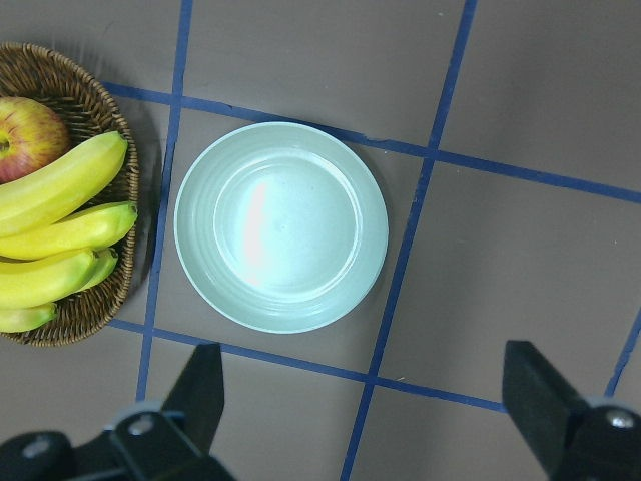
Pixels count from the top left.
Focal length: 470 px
Can you estimate how wide the plate at [281, 215] actually is?
19.5 cm
What's the distance to the wicker basket at [34, 72] from the camera position?
41.1 cm
Let me know the depth of the apple at [34, 135].
37.8 cm
